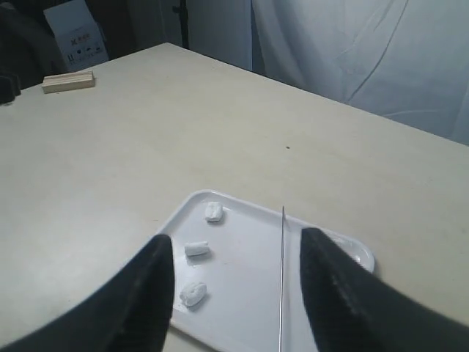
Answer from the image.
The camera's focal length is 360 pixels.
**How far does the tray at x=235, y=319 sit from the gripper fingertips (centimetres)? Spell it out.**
Twenty-nine centimetres

